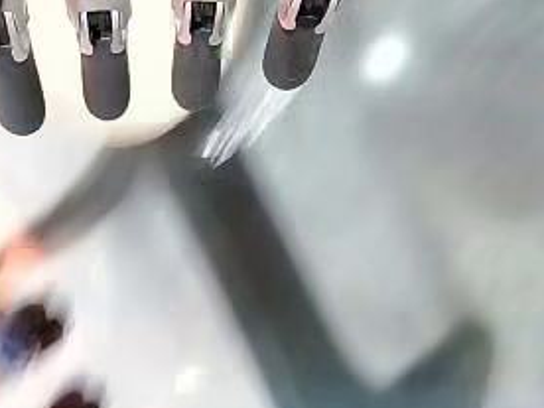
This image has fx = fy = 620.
Prompt: Which is nearer to the camera, would you say: the spot at pixel (377, 8) or the spot at pixel (355, 200)?
[a] the spot at pixel (377, 8) [b] the spot at pixel (355, 200)
Response: [a] the spot at pixel (377, 8)

Prompt: How far back from the lens is the spot at pixel (393, 200)?
[a] 1630 mm [b] 831 mm
Response: [b] 831 mm

Prompt: please estimate depth for the spot at pixel (541, 150)
[a] 1492 mm [b] 729 mm
Response: [b] 729 mm

